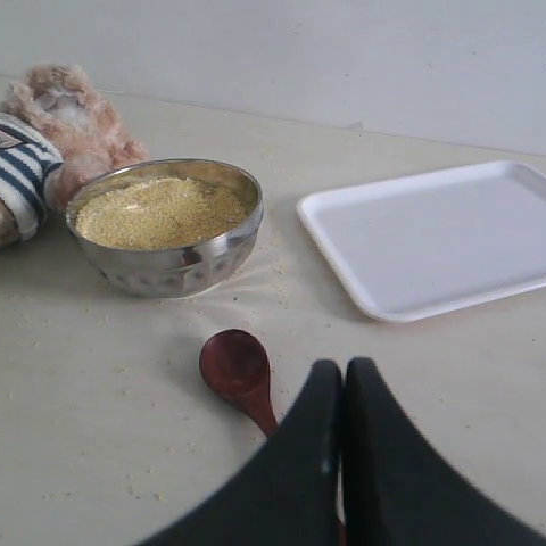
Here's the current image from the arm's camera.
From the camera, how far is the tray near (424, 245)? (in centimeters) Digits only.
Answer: 48.5
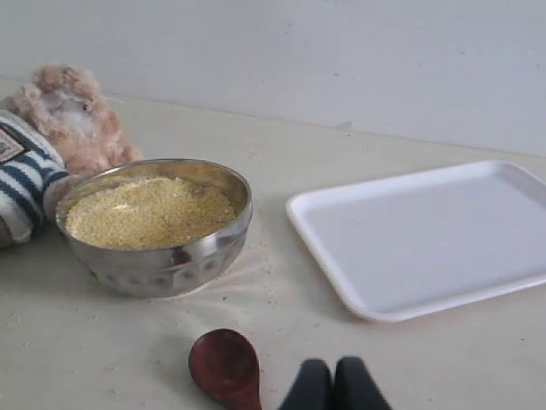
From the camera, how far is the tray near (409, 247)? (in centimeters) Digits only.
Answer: 48.3
